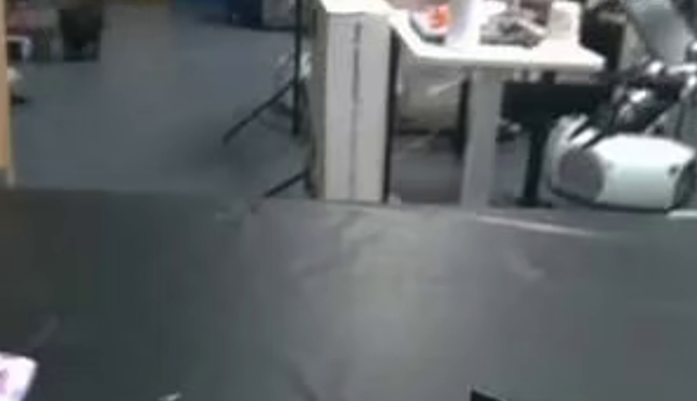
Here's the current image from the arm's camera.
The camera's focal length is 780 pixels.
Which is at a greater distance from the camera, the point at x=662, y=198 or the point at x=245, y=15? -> It's the point at x=245, y=15.
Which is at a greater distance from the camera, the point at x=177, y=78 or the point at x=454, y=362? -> It's the point at x=177, y=78.
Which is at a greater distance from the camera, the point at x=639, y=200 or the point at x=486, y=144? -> It's the point at x=639, y=200.
